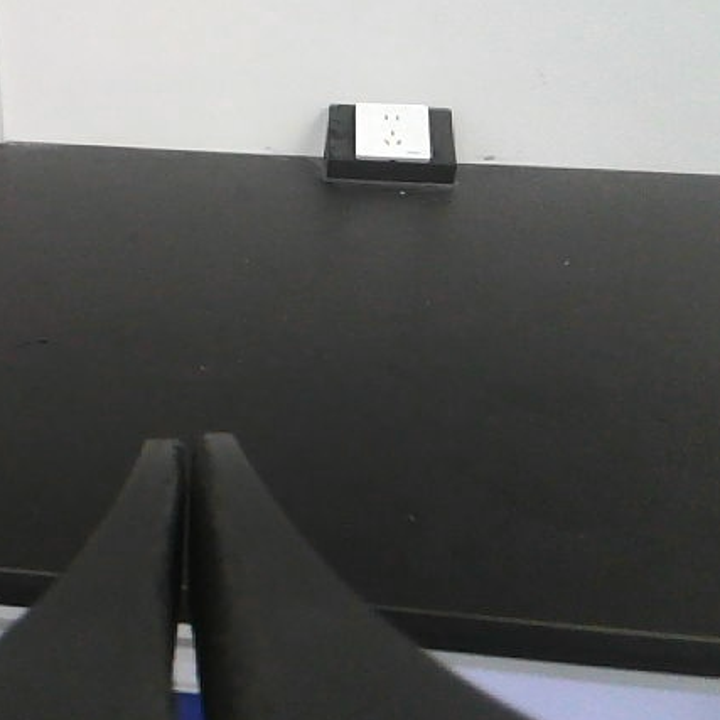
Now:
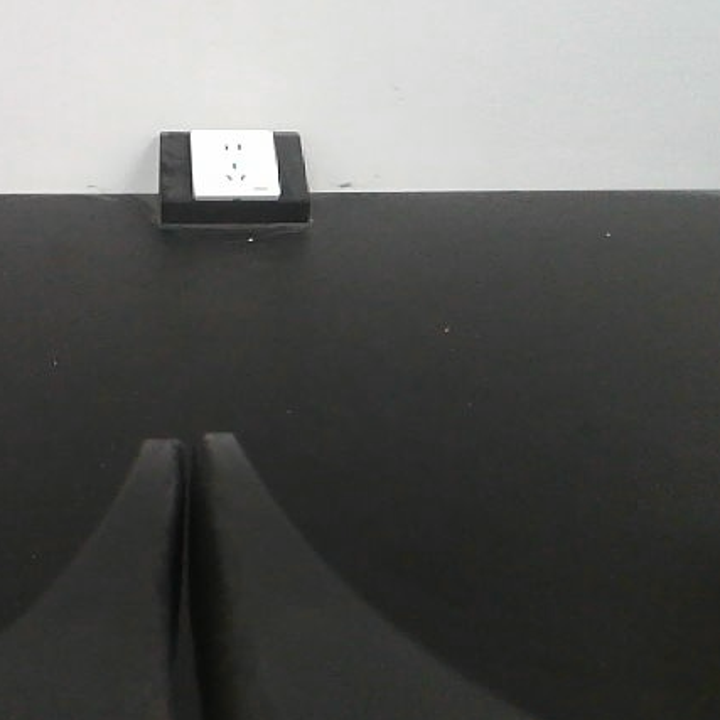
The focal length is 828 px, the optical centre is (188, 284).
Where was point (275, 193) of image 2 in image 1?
[426, 156]
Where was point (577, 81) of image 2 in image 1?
[712, 75]
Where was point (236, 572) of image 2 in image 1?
on the gripper
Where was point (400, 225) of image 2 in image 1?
[536, 190]
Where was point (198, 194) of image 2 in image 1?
[359, 155]
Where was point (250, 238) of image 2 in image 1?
[401, 192]
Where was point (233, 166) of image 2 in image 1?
[391, 133]
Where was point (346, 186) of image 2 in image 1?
[490, 158]
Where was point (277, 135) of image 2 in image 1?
[431, 110]
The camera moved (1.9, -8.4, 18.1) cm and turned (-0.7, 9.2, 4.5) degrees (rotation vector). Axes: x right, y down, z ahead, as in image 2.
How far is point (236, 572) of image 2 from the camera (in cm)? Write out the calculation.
In image 1: it moves with the camera, so can't triangulate
Depth by eye ~ 8.1 cm
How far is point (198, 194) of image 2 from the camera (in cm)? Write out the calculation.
In image 1: (359, 155)
Lens distortion: small
With the camera's turn undone = (359, 155) rotated by (0.7, -9.2, -4.5) degrees = (213, 139)
Shift in y = 139 - 194 = -55 px
Pixels from centre = 139 - 284 = -145 px
Depth = (focal length * move down - pixels from centre * move ahead) / shift = (828 * (-8.4) - (-145) * 18.1) / (-55) = (-6955.2 - (-2624.5)) / (-55) = -4330.7 / (-55) = 78.7 cm
